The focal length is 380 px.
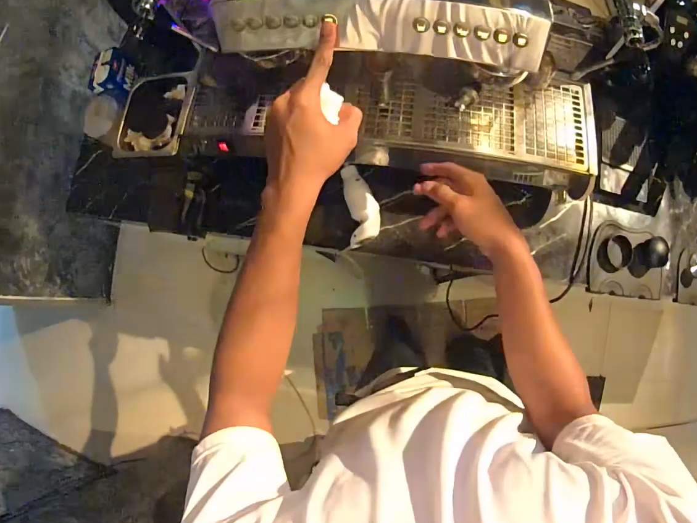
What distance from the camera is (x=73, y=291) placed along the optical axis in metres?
1.493

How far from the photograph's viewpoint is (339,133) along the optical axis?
37.1cm

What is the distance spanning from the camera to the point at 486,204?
404mm

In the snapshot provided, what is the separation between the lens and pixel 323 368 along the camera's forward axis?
1.566m

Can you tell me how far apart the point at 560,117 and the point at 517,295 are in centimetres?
34.0

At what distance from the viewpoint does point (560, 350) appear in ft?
1.246

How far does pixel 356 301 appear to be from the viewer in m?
1.567

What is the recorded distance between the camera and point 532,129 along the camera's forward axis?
527mm

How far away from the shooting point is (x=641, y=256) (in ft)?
2.024

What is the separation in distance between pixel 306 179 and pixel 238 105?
0.318 m

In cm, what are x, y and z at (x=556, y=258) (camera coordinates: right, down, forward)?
(40.0, -0.4, 65.6)

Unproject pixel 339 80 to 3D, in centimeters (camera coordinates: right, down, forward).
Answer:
(-1.6, -28.7, 55.9)

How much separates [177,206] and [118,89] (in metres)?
0.297

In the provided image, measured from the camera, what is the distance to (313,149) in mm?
362

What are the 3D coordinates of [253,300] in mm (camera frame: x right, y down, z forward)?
(-94, 39, 367)

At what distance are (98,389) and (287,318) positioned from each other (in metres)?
2.078

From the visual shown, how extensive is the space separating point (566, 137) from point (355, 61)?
1.193 feet

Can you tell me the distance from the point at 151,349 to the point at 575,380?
5.572ft
